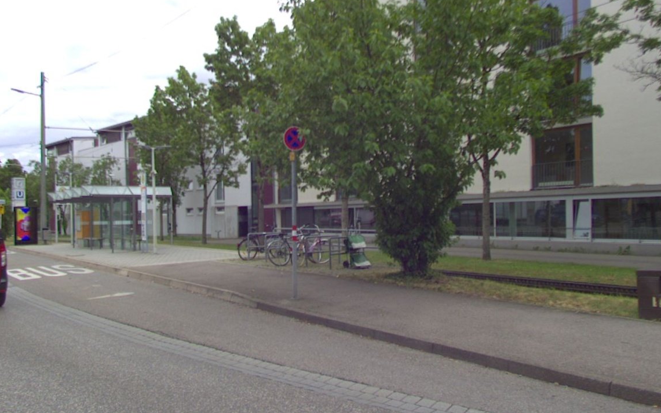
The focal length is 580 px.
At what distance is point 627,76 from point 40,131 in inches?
1197

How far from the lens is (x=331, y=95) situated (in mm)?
9580

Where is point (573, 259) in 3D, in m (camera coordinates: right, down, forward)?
(7.67, 1.64, 19.40)

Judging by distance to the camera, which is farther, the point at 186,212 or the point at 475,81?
the point at 186,212

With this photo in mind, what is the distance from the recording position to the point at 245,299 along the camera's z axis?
10.3 meters

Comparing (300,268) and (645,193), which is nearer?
(300,268)

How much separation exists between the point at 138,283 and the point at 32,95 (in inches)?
985

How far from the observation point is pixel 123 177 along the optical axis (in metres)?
55.7

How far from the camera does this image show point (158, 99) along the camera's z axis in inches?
1299

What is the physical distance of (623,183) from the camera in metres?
22.5

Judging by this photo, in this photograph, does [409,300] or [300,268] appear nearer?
[409,300]

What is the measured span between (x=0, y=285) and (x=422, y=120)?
815 centimetres

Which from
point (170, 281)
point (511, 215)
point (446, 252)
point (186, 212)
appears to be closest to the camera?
point (446, 252)

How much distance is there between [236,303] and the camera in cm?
1032

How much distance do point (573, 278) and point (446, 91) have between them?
22.8 ft

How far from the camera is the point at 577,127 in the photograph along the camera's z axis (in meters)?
24.0

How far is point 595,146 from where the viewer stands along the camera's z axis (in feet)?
76.3

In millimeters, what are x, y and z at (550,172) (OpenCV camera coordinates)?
(9871, -1480, 27575)

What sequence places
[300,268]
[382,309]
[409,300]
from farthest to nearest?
[300,268] → [409,300] → [382,309]

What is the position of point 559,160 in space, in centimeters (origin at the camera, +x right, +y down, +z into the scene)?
(1018, -201, 2734)

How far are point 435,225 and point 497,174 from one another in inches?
78.3

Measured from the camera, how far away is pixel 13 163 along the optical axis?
2910 inches

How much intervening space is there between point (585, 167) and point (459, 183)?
17.3 m
